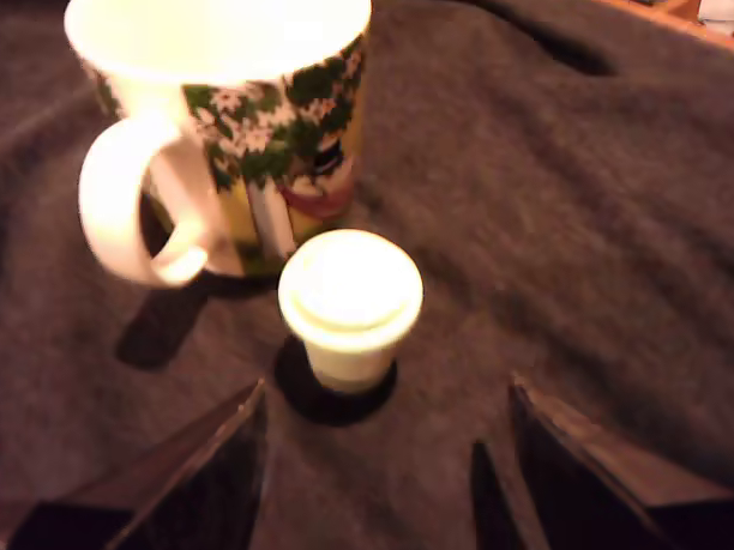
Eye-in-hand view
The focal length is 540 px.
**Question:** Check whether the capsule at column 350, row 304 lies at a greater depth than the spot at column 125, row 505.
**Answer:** yes

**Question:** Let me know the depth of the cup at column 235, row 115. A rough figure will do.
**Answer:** ~136 millimetres

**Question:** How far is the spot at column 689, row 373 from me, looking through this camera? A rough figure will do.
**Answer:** ~168 millimetres

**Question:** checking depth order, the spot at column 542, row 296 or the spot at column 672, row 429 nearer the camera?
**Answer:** the spot at column 672, row 429

